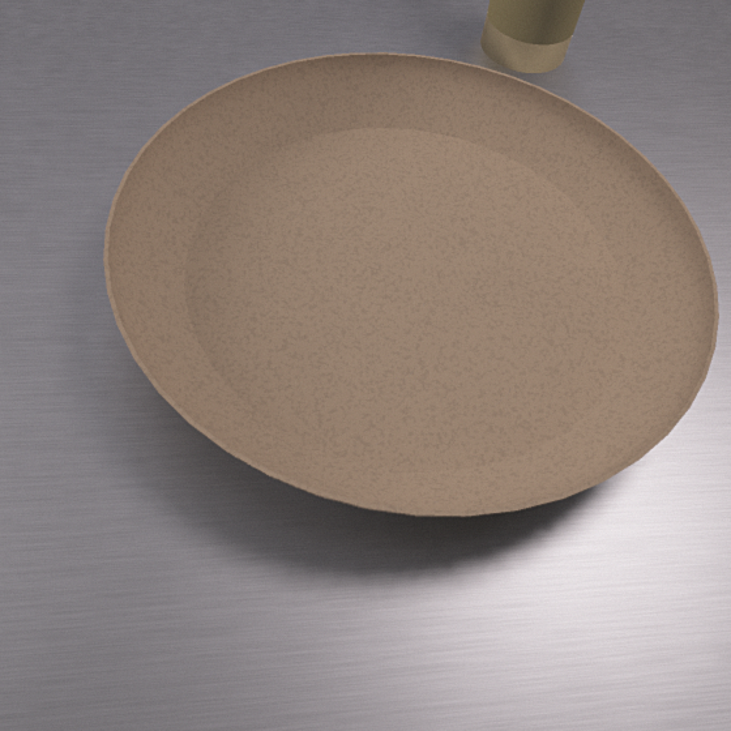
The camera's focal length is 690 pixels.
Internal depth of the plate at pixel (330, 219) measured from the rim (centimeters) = 2
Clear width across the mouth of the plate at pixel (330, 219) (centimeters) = 20
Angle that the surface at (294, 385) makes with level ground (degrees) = 0
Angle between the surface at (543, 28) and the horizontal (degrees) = 90
